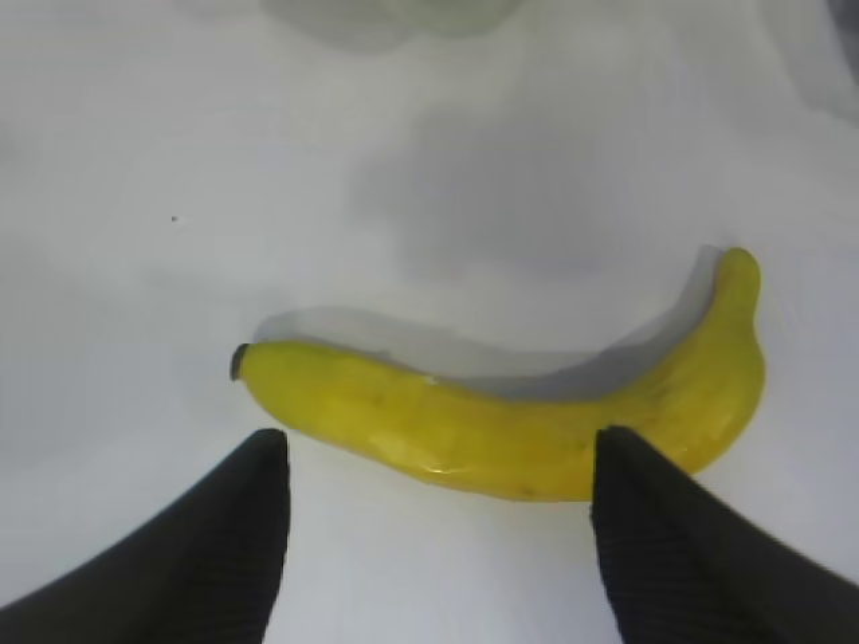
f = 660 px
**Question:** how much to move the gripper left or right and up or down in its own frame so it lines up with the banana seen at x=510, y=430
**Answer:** 24 mm to the right; 46 mm down

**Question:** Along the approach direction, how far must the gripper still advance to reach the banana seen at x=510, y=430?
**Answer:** about 88 mm

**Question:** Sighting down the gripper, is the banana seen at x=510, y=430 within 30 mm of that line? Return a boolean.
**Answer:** false

